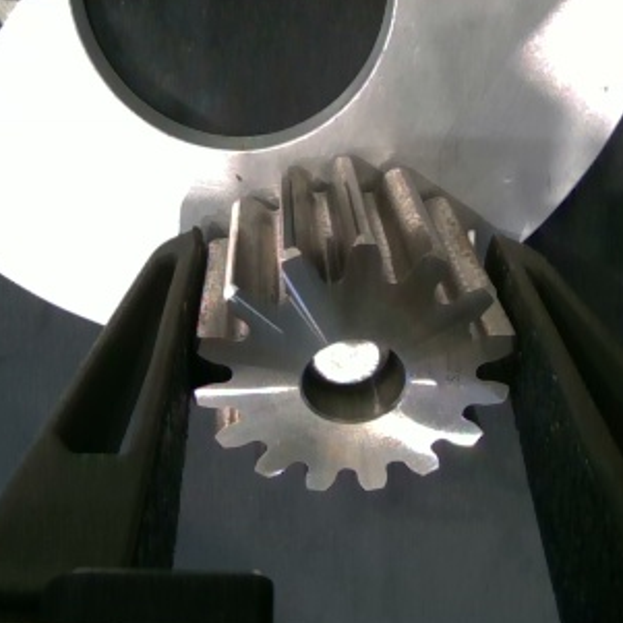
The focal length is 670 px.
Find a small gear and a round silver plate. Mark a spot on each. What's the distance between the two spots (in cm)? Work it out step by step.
Small gear: pixel (354, 321), depth ≈ 10.2 cm
Round silver plate: pixel (54, 174), depth ≈ 12.1 cm
Difference across the image ≈ 5.8 cm
Depth difference = 12.1 − 10.2 = 1.9 cm
Straight-line distance = √(difference across the image² + depth difference²) = √(5.8² + 1.9²) = 6.1 cm
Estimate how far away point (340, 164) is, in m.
0.118
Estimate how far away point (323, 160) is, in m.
0.120
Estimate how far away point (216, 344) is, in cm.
10.2
